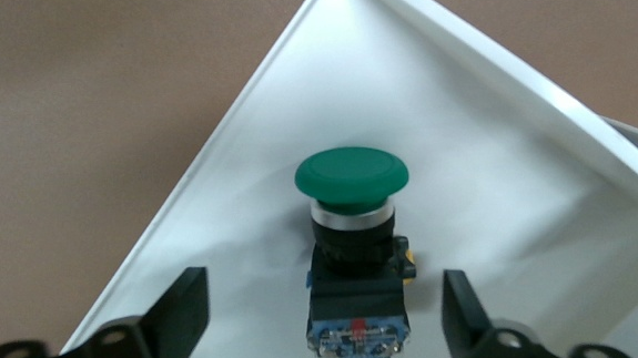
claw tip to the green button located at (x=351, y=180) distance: 1.8 in
